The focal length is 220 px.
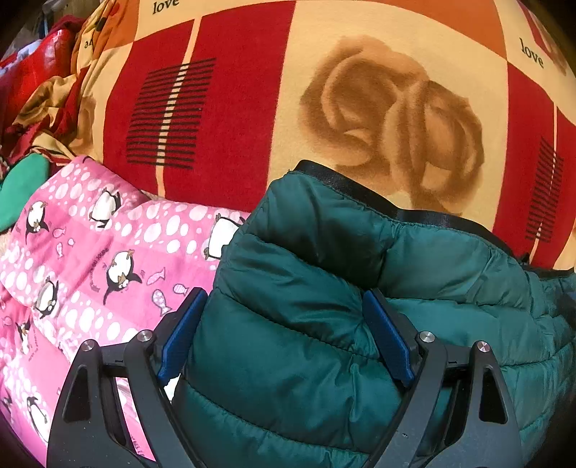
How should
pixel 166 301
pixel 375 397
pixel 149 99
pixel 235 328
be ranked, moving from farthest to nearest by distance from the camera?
pixel 149 99 > pixel 166 301 > pixel 235 328 > pixel 375 397

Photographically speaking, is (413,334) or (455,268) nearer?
(413,334)

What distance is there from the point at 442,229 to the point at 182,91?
0.946 feet

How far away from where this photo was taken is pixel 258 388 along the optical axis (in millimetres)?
77

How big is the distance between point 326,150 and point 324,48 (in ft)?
0.36

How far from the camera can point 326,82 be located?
169mm

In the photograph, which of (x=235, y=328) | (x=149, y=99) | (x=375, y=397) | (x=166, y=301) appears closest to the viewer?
(x=375, y=397)

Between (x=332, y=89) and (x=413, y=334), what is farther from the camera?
(x=332, y=89)

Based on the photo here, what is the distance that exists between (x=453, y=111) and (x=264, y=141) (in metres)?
0.20

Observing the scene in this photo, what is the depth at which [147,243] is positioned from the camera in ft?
0.62

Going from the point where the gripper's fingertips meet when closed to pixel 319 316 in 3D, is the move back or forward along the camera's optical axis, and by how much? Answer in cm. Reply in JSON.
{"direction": "back", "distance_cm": 2.8}

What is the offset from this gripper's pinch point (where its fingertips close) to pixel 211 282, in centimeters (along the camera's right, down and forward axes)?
(-6.1, 0.4, 4.4)

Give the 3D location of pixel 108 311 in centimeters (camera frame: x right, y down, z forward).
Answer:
(-15.2, 6.5, 13.7)

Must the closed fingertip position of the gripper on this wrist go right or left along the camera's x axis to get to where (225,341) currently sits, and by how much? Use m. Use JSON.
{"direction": "left", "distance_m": 0.027}

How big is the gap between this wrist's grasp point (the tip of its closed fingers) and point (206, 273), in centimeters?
8.3

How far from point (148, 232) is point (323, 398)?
0.695 ft

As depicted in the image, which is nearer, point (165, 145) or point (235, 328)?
point (235, 328)

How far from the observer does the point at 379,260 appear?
0.12 metres

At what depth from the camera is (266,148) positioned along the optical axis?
0.663 ft

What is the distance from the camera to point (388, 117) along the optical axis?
16.8 centimetres

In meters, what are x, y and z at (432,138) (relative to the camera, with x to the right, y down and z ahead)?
(0.142, -0.094, 0.164)

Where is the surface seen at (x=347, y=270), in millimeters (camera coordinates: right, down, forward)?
(36, 20, 123)

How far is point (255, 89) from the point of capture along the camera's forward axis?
0.19 metres

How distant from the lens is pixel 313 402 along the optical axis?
0.236 feet

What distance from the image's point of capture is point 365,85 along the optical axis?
0.16 meters

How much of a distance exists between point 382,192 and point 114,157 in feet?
1.14

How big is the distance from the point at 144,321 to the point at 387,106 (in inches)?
10.86
